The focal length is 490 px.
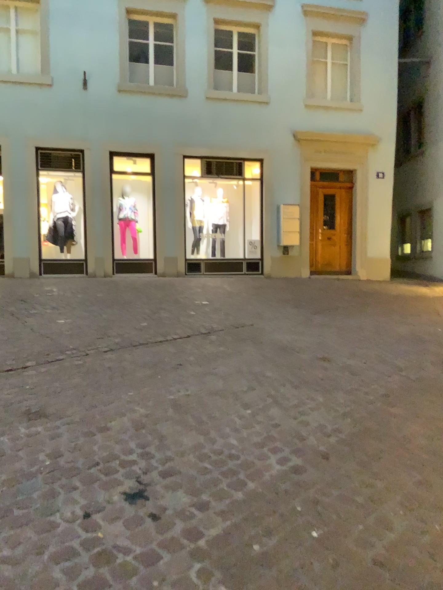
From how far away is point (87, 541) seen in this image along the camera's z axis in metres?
1.86

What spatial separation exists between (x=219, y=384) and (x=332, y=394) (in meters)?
0.81

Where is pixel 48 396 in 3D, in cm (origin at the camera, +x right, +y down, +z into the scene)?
(-115, 72, 325)

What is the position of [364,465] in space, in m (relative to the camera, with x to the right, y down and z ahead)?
(0.73, 0.90, 2.48)

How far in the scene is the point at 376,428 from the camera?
2916 millimetres

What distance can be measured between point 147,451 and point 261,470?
1.96ft

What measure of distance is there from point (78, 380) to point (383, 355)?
271 centimetres

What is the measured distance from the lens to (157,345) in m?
4.53

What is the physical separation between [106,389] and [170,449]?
1.00 m

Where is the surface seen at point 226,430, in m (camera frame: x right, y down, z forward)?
(0.03, 0.83, 2.83)

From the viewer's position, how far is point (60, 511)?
6.64ft

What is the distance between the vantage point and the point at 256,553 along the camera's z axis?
1814 millimetres

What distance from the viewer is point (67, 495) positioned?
214cm

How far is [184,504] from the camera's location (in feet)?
6.91

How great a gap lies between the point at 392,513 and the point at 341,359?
230 centimetres

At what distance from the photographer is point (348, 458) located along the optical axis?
254 centimetres

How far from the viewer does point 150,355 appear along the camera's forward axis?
4.24 meters
